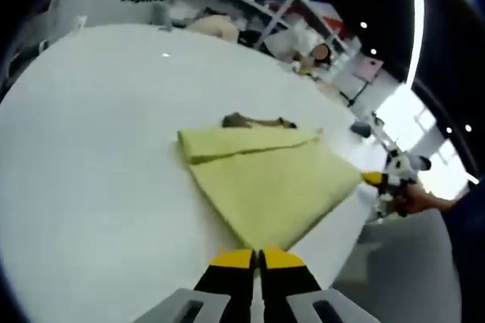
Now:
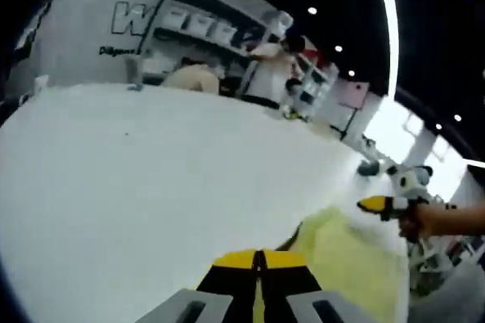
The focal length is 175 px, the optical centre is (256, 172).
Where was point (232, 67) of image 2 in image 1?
[253, 22]
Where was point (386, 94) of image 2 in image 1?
[404, 81]
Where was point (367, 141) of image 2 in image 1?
[376, 118]
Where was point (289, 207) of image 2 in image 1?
[274, 112]
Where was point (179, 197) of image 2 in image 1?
[202, 85]
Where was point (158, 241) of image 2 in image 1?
[187, 98]
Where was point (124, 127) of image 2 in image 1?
[162, 50]
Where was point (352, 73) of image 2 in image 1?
[373, 51]
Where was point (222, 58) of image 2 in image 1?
[244, 12]
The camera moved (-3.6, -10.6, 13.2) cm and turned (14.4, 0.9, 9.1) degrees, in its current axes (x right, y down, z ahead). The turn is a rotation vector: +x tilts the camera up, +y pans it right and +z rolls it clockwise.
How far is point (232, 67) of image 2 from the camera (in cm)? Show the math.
Same point in image 1: (253, 22)
Lens distortion: too large to triangulate
Estimated depth ≈ 262.0 cm
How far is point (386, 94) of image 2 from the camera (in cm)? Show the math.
Same point in image 1: (404, 81)
Lens distortion: too large to triangulate
Estimated depth ≈ 357.5 cm
